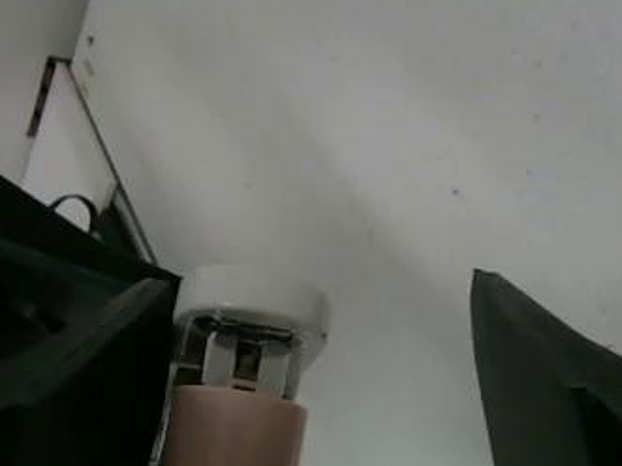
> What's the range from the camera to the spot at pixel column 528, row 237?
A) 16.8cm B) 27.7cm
B) 27.7cm
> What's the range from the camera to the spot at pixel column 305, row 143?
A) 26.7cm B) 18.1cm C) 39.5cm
C) 39.5cm
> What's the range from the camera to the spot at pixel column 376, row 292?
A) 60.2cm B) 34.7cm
B) 34.7cm
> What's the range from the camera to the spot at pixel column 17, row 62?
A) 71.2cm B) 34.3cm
A) 71.2cm
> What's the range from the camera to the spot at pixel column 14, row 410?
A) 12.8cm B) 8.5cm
B) 8.5cm
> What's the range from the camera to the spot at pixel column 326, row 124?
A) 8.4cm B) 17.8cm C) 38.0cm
C) 38.0cm
